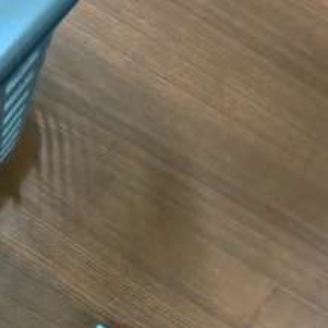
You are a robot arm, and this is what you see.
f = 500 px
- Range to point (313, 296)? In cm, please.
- around 42.7 centimetres
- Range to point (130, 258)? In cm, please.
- around 39.5 centimetres
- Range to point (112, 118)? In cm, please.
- around 42.5 centimetres
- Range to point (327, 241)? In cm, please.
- around 44.4 centimetres
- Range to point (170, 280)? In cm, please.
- around 39.9 centimetres
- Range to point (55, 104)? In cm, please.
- around 41.5 centimetres
